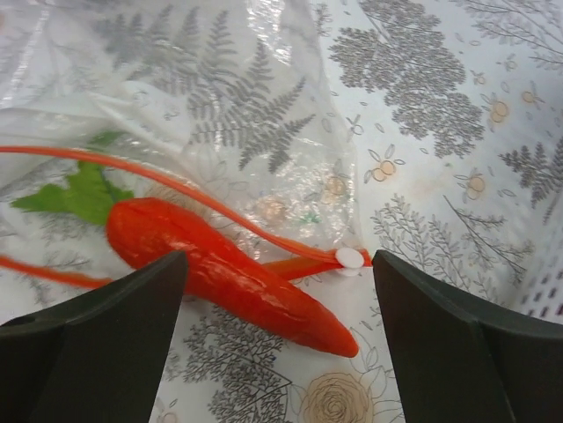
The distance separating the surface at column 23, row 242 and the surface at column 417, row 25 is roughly 11.5 inches.
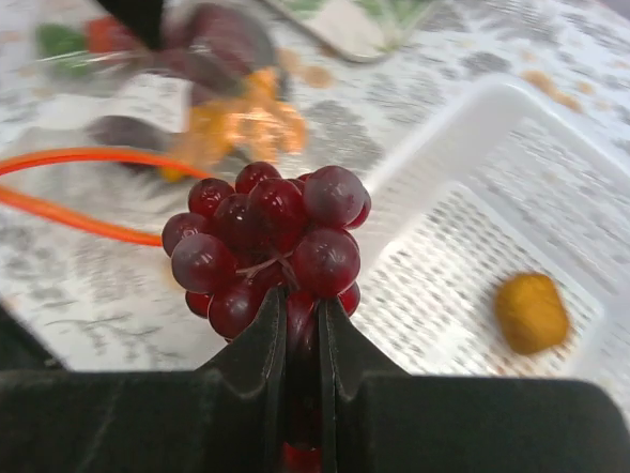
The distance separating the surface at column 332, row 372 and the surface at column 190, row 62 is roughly 12.7 inches.
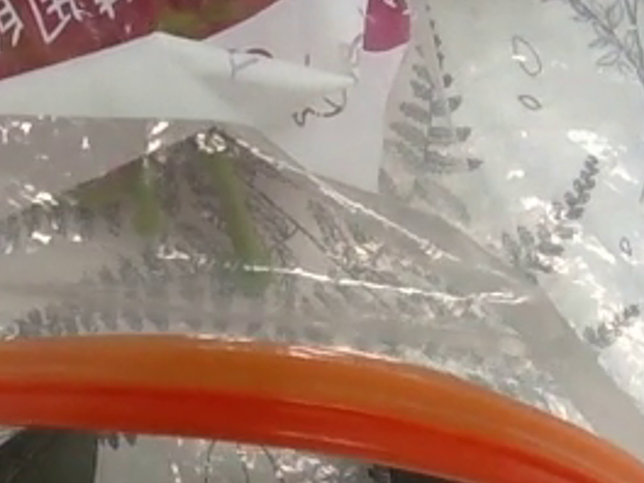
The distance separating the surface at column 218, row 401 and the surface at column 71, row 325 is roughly 2.3 inches.
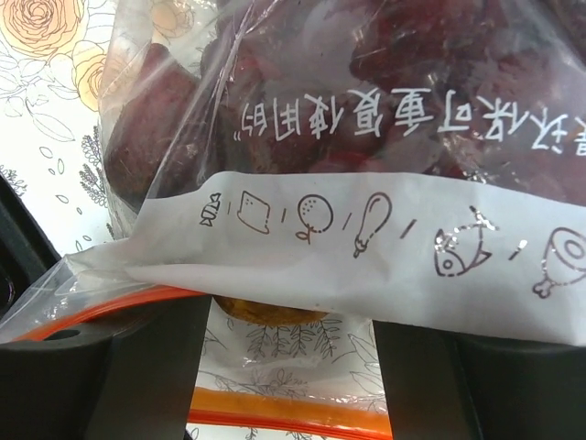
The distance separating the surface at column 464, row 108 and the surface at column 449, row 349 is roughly 1.9 inches.
